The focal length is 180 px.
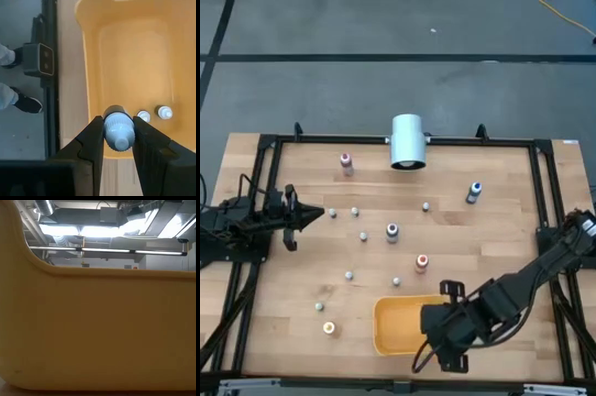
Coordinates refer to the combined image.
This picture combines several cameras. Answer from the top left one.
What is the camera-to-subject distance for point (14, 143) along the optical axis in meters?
1.13

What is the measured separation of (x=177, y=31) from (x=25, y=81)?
3.362 feet

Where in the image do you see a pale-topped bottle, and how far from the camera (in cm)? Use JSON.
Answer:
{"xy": [118, 130], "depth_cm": 8.7}

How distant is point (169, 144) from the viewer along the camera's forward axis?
0.07 meters

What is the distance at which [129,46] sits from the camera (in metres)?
0.28

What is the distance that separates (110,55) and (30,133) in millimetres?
981

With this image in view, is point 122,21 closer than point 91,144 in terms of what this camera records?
No

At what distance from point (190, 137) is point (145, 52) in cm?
13.9

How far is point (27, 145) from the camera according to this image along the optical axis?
3.647 feet

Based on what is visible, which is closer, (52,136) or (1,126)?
(52,136)

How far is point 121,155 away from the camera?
0.21 metres

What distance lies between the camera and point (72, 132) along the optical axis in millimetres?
294

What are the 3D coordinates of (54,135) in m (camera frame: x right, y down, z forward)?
(-0.072, 0.062, 0.294)

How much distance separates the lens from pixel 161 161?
0.07 meters

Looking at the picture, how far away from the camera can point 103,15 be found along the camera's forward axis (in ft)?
0.84

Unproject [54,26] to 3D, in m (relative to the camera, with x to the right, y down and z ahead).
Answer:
(-0.072, -0.117, 0.293)

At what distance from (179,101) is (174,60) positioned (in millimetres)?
63

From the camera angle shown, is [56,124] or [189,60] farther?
[56,124]
